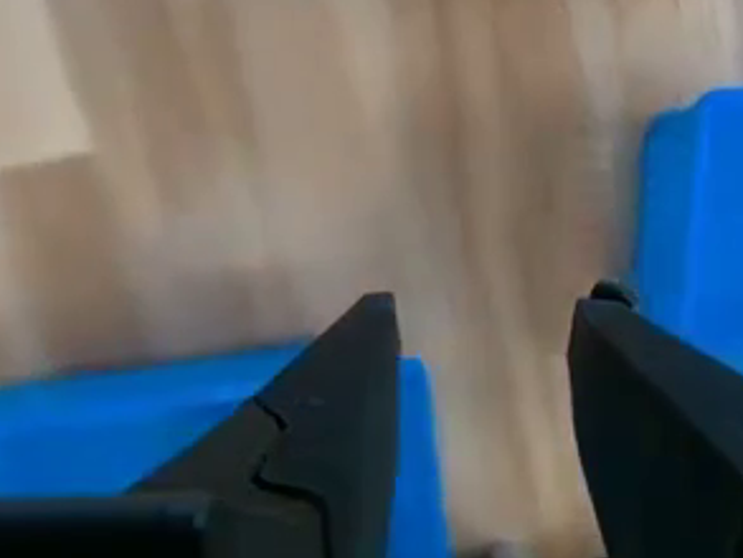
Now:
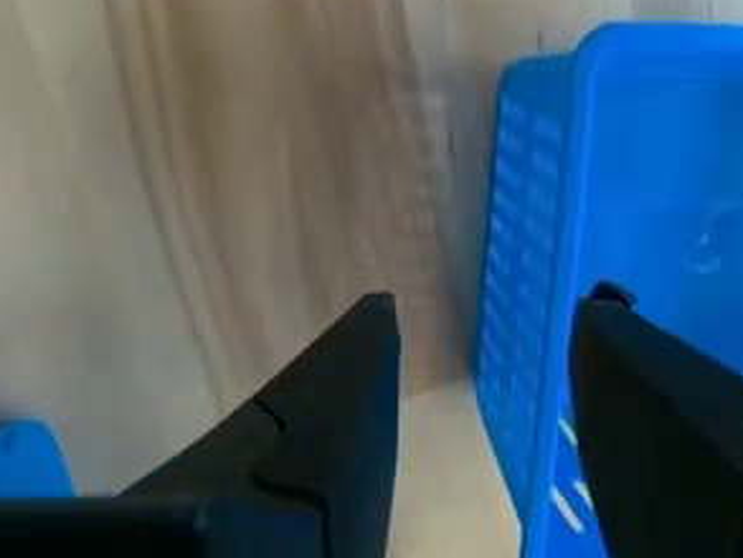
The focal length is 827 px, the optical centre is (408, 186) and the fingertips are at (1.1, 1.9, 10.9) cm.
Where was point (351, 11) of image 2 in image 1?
[550, 84]
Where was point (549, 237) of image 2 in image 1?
[681, 238]
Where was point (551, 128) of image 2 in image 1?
[678, 161]
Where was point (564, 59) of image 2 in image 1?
[686, 113]
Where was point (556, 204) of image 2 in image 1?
[686, 214]
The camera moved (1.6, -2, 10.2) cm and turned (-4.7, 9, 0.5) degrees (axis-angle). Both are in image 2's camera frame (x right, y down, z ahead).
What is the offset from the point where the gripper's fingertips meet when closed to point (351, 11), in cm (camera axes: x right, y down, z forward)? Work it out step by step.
Same point in image 1: (550, 84)
Lens distortion: small
Corrected for the turn = (550, 84) rotated by (4.7, -9, -0.5) degrees = (418, 15)
Parallax in x = 418 − 351 = 67 px
Pixels from centre = 418 − 408 = 10 px
Depth = (focal length × move right − pixels from centre × move ahead) ÷ parallax = (827 × 1.6 − 10 × 10.2) ÷ 67 = (1323.2 − 102) ÷ 67 = 1221.2 ÷ 67 = 18.2 cm
Right of the camera = (x − centre x) × depth ÷ focal length = (351 − 408) × 18.2 ÷ 827 = -1.3 cm
Down from the camera = (y − centre y) × depth ÷ focal length = (11 − 186) × 18.2 ÷ 827 = -3.9 cm
From the fingertips = (right, down, depth) − fingertips = (-1.3, -3.9, 18.2) − (1.1, 1.9, 10.9) = (-2.4, -5.8, 7.3) cm
Would the fingertips close on that exact spot? no
